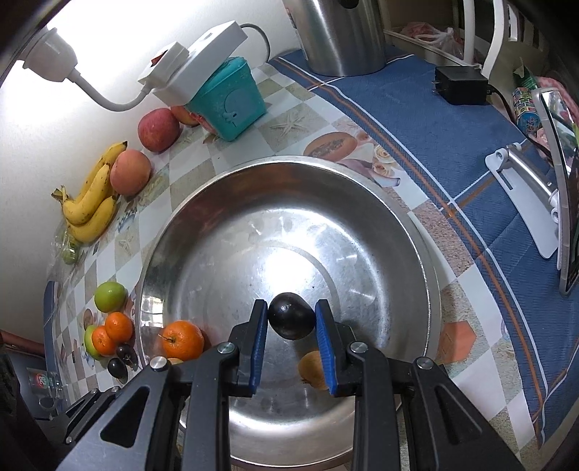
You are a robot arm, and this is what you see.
* **the spot at column 269, row 394 observed depth (m):** 0.139
* **camera depth of the spot at column 140, row 355 (m):** 0.148
* **farthest of the spot at column 421, row 194 and the spot at column 452, row 336:** spot at column 421, row 194
